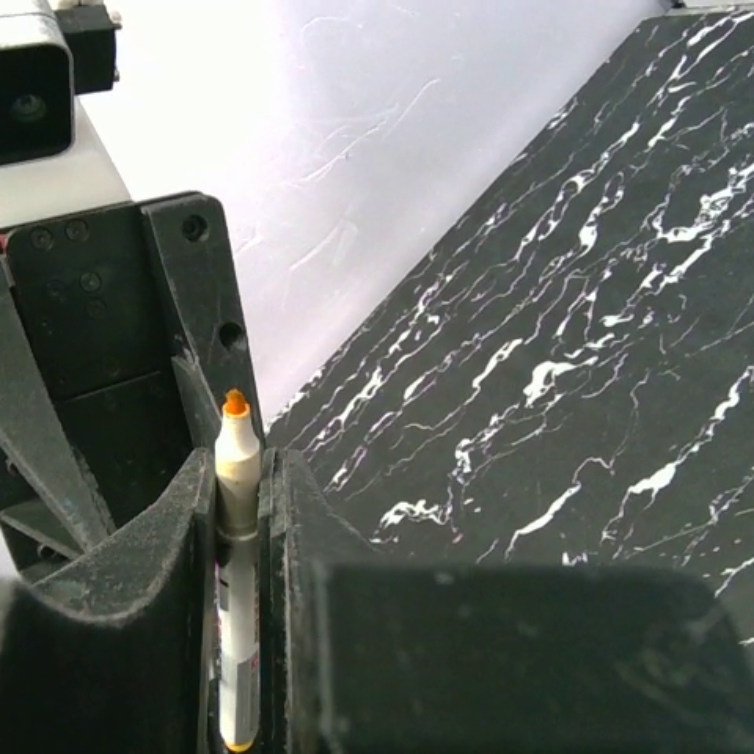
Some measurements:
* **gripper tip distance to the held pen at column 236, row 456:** 2.9 cm
